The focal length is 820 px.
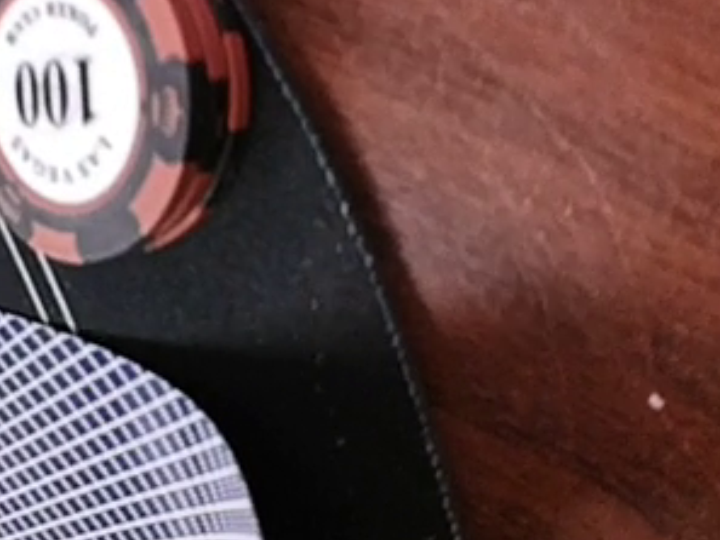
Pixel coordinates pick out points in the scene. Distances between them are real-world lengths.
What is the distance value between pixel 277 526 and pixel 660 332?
0.173ft

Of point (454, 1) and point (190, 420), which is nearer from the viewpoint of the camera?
point (454, 1)

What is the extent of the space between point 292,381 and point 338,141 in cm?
2.8

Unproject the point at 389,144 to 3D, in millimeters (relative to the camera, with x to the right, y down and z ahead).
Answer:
(3, -13, 84)

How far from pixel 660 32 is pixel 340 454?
2.24 inches

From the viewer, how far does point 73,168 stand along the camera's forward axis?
88 mm

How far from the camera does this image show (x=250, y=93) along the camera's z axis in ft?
0.285

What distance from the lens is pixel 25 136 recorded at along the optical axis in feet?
0.298

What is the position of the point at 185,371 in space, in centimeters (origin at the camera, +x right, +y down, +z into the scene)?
(-2.2, 1.3, 10.1)

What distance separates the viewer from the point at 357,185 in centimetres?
8.7

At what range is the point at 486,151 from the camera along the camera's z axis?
8.0 centimetres

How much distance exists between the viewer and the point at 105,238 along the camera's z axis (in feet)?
0.290

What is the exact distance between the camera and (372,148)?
0.279ft

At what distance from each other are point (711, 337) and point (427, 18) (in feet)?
0.136

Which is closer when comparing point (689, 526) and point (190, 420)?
point (689, 526)

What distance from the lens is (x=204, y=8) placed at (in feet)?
0.268

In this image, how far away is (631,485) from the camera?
8.1cm

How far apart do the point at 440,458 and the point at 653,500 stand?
0.024 metres

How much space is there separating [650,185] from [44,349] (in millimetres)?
84

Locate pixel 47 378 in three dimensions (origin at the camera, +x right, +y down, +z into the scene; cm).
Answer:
(-4.5, 1.6, 11.3)
